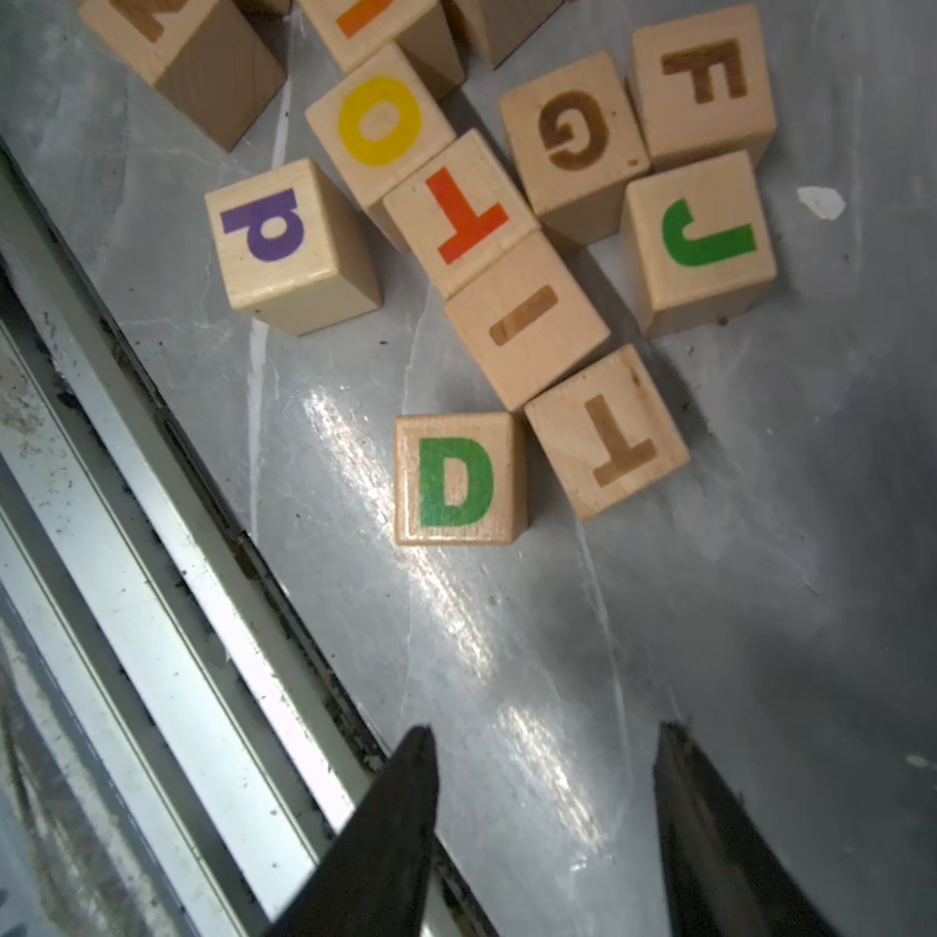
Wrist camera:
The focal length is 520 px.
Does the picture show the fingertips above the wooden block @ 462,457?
no

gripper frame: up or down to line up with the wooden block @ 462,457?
up

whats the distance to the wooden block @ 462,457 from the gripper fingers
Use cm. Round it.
6

